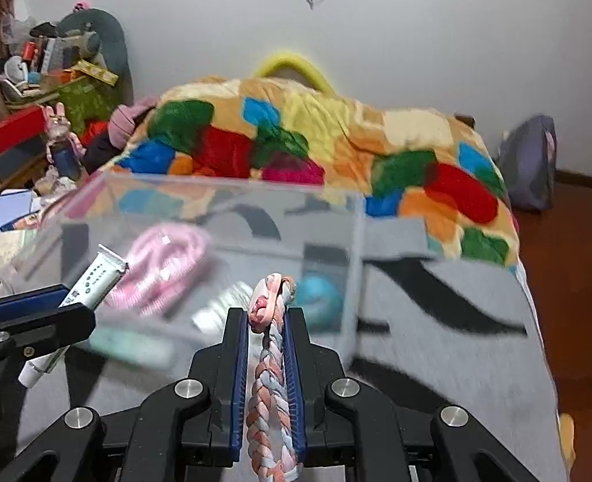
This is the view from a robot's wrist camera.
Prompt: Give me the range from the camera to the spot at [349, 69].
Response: around 60.3 inches

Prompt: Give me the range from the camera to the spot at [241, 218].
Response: around 12.4 inches

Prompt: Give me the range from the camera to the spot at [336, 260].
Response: around 12.8 inches

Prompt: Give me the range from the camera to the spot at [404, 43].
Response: around 55.2 inches

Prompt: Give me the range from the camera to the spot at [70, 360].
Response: around 9.1 inches

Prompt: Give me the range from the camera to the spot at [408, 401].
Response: around 8.4 inches

